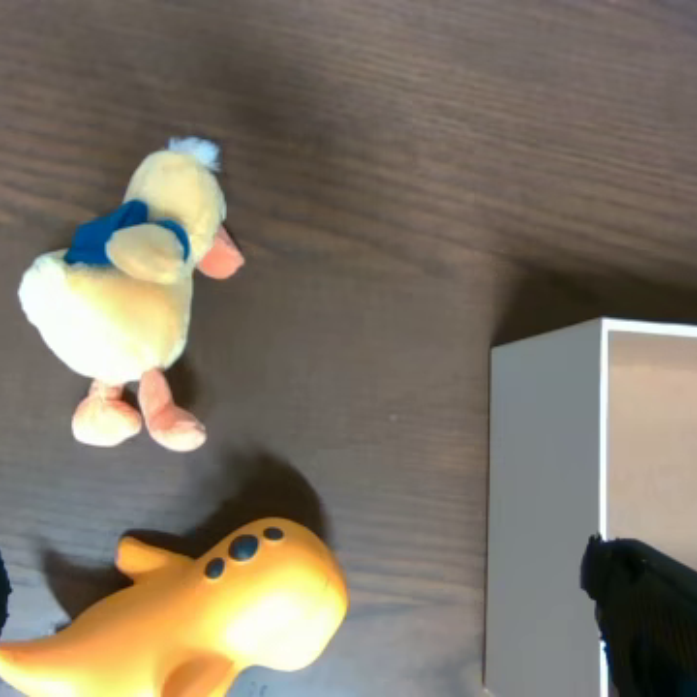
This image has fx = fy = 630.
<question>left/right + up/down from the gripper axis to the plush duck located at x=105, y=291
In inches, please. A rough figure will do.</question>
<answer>left: 3 in / down: 1 in</answer>
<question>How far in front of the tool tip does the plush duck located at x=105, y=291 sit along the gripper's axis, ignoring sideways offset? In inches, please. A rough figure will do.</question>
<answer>around 7 in</answer>
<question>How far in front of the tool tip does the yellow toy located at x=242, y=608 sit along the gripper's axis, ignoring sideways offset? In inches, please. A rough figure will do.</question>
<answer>around 5 in</answer>
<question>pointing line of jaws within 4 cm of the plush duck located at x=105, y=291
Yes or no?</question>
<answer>no</answer>
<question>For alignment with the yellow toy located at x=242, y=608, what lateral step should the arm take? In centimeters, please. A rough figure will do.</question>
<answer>left: 2 cm</answer>
